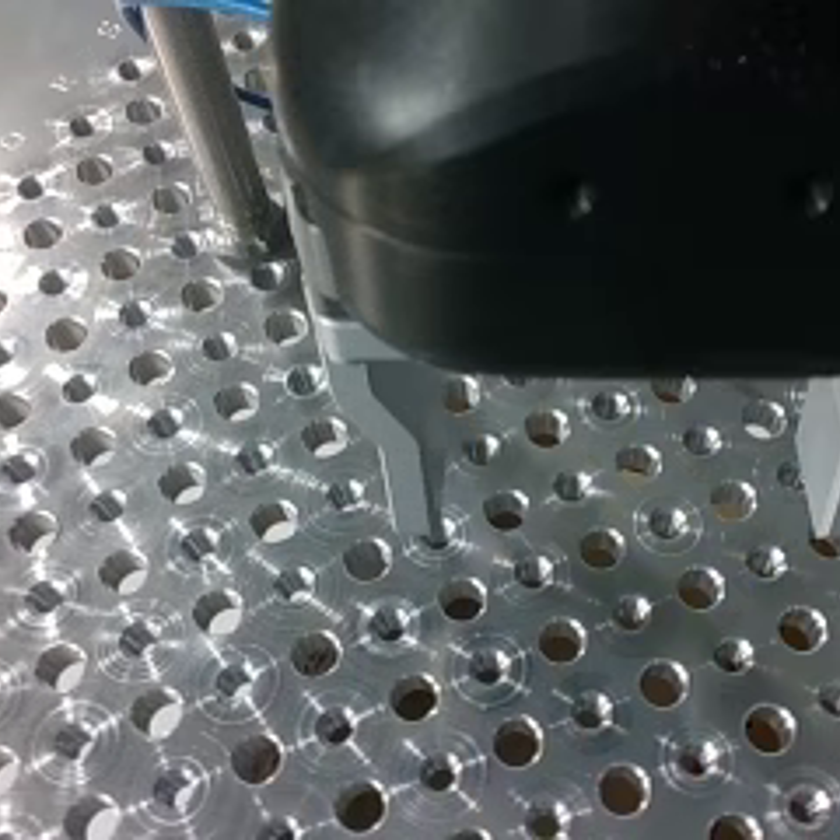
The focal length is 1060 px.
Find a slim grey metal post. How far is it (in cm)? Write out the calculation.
Pixel: (208, 134)
Edges: (189, 142), (241, 123)
Apparent span = √((241 - 189)² + (142 - 123)²) = 55 px
Physical span ≈ 1.1 cm
Distance = focal length · physical span / apparent span = 1060 · 1.1 / 55 = 21.2 cm
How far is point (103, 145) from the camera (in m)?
0.248
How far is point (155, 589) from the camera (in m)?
0.199
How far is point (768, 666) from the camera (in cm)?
19.5
